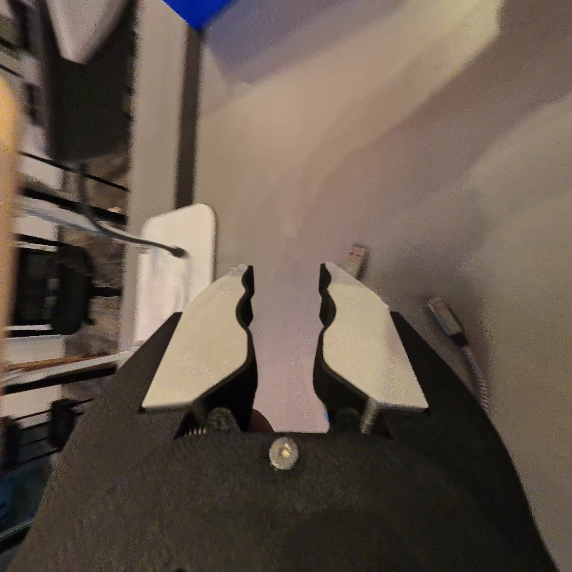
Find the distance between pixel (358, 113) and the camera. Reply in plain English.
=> Pixel (358, 113) lies at roughly 7.4 inches from the camera.
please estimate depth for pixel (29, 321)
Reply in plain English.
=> The z-distance from the camera to pixel (29, 321) is 58.2 inches.
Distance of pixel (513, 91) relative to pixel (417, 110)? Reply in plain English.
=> Going straight from pixel (417, 110) to pixel (513, 91) covers 2.0 inches.
